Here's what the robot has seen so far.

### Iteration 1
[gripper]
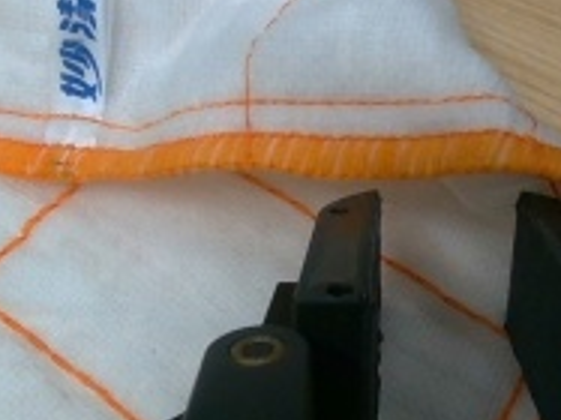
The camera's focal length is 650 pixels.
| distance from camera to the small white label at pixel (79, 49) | 13.6 centimetres. |
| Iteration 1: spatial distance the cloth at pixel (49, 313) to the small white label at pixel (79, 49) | 5.1 centimetres. |

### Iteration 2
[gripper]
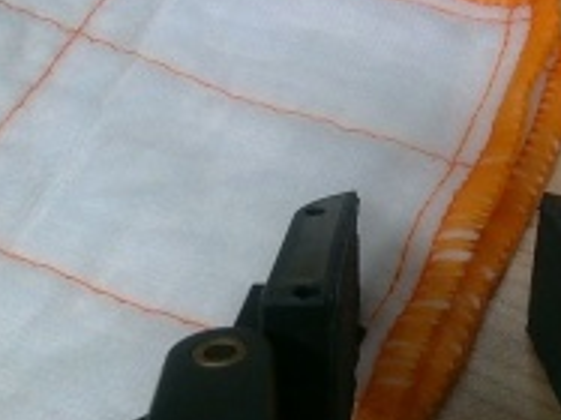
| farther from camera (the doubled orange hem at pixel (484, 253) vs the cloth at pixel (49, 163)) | The cloth. |
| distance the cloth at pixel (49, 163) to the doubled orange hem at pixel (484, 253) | 8.5 centimetres. |
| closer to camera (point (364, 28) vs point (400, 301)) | Point (400, 301). |
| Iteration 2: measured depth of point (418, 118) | 12.0 centimetres. |
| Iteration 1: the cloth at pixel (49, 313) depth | 12.3 centimetres. |
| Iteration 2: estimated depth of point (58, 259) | 12.7 centimetres. |
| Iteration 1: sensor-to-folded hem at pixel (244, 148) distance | 12.1 centimetres. |
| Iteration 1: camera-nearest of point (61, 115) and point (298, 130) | Point (298, 130). |
